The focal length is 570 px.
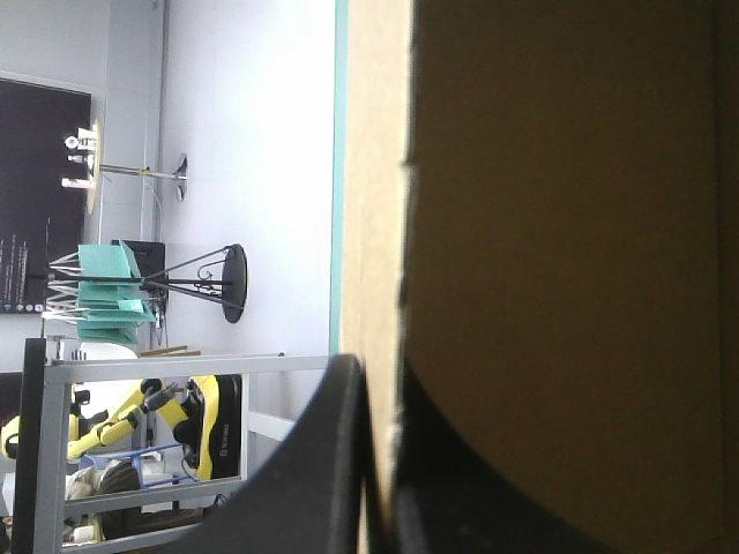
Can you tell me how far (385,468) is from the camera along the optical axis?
0.080 m

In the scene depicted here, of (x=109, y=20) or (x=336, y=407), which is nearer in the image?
(x=336, y=407)

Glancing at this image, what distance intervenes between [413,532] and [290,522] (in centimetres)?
1.4

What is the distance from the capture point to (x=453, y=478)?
0.240ft

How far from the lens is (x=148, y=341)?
462.3 cm

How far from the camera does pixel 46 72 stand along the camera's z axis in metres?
4.344

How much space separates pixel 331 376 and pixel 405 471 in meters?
0.032

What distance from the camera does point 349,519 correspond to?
0.216 feet

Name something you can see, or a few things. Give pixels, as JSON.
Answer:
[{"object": "board", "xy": [554, 231]}]

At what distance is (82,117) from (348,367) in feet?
16.237

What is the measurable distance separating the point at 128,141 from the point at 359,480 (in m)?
5.062

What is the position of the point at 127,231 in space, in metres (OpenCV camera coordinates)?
(-1.913, -0.138, 4.632)

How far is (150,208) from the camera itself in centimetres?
473.4

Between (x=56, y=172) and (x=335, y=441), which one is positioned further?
(x=56, y=172)

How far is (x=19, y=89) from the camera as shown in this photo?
4186 millimetres

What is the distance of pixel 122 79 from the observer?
4.668m

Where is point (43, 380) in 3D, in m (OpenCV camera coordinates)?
(-0.731, 0.300, 1.313)

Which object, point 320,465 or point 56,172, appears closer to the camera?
point 320,465
